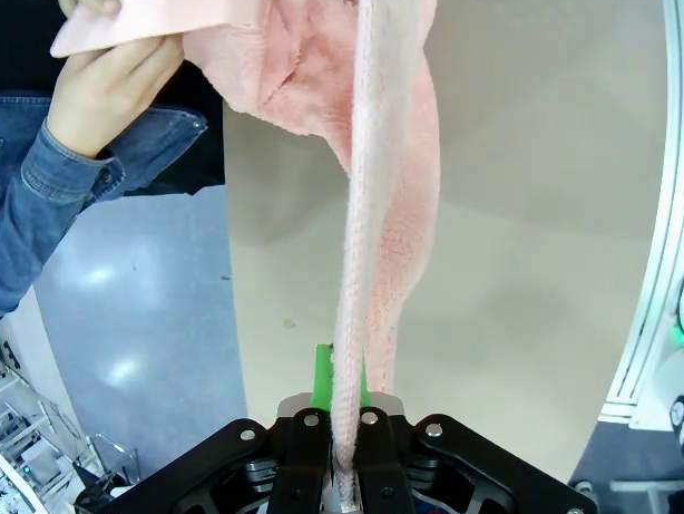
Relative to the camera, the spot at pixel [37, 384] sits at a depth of 326.7 centimetres.
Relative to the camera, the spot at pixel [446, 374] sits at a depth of 55.0 centimetres.
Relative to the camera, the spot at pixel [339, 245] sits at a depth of 55.1 centimetres.
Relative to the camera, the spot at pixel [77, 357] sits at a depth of 262.8 centimetres.
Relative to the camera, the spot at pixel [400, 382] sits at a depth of 58.0 centimetres.
